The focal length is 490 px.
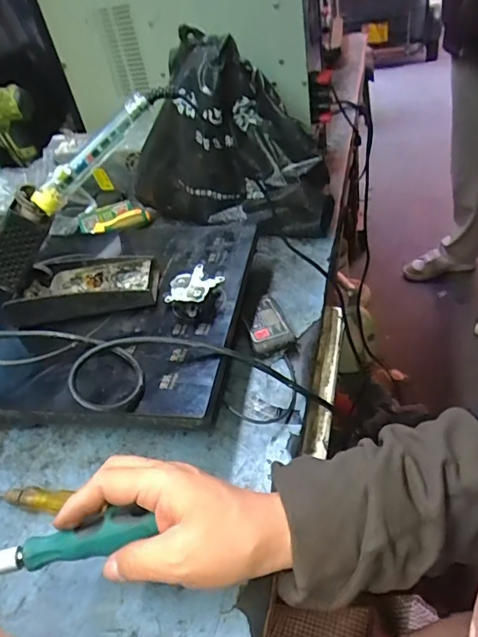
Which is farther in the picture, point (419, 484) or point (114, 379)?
point (114, 379)

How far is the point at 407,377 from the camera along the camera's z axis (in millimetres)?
1456

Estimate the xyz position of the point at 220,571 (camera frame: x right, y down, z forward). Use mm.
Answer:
(-12, 159, 307)

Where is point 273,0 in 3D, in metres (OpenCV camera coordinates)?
(0.046, -0.424, 0.650)

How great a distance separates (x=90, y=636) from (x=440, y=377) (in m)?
1.324

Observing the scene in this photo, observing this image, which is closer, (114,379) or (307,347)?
(114,379)

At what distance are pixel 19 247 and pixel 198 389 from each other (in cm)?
23.6

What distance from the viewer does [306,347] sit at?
53.0 centimetres

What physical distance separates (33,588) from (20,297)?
0.943 ft

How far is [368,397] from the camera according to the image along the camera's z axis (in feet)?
4.616

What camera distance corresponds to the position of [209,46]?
23.53 inches

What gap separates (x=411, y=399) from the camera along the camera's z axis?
142.5 cm

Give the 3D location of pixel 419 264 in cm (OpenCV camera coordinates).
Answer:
(67.0, -20.2, 180.6)

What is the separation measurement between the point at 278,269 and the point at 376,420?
0.872 m

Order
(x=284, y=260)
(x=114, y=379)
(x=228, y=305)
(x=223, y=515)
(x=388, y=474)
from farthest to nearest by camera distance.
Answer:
1. (x=284, y=260)
2. (x=228, y=305)
3. (x=114, y=379)
4. (x=388, y=474)
5. (x=223, y=515)

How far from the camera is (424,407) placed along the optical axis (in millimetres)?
1391

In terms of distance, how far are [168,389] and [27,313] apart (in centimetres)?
20.1

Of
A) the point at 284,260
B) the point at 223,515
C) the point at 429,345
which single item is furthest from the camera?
the point at 429,345

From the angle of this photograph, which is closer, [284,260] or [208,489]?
[208,489]

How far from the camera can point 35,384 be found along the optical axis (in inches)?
18.43

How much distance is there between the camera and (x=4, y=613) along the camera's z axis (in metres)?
0.375

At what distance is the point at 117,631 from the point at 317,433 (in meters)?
0.239

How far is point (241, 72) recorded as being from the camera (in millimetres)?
620
